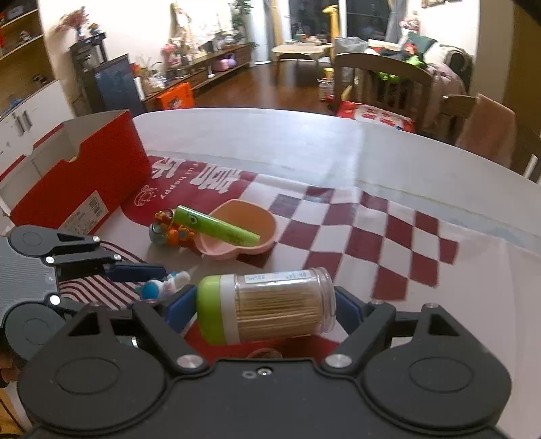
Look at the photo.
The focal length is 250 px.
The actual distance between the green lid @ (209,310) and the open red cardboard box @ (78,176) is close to 25.2 centimeters.
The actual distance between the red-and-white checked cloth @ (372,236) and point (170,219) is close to 19.2 centimeters.
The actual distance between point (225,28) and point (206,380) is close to 441.8 centimeters.
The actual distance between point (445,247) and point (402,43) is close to 405.2 centimeters.
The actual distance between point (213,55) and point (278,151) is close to 349.6 centimeters.
